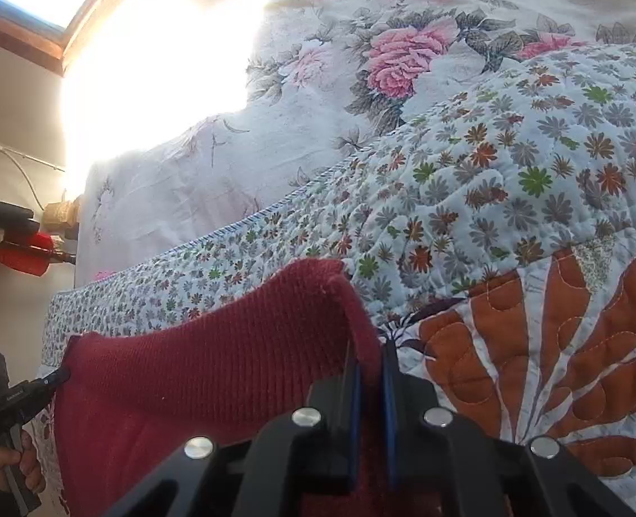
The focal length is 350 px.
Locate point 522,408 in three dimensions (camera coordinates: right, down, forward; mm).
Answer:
(80, 61, 112)

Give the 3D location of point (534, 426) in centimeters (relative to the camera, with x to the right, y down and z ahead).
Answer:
(8.8, 7.1, 11.0)

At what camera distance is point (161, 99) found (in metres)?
0.865

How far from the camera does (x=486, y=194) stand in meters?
0.140

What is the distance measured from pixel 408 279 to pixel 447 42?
340 millimetres

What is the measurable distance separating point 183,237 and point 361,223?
1.616ft

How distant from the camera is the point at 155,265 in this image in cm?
39.7

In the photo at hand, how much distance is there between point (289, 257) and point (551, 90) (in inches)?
8.48

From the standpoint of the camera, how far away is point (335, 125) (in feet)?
1.441

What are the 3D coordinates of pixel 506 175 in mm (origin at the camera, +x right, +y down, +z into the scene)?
(82, -37, 133)

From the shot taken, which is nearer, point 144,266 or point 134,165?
point 144,266

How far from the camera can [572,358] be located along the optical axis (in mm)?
107

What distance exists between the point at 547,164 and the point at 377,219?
0.097 m

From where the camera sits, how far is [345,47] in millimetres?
460

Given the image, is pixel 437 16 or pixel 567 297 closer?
pixel 567 297

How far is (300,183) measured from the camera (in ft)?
1.449

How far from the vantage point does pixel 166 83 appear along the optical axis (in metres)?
0.885

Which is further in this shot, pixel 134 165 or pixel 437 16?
pixel 134 165

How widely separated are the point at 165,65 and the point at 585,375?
1271 mm

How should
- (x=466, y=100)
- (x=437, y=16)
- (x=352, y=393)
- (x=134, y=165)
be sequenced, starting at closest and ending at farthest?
(x=352, y=393)
(x=466, y=100)
(x=437, y=16)
(x=134, y=165)

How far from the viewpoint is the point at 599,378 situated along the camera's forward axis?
0.337 ft

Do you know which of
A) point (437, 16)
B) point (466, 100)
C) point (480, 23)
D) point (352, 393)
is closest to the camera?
point (352, 393)

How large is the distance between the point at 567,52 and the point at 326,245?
20.2cm
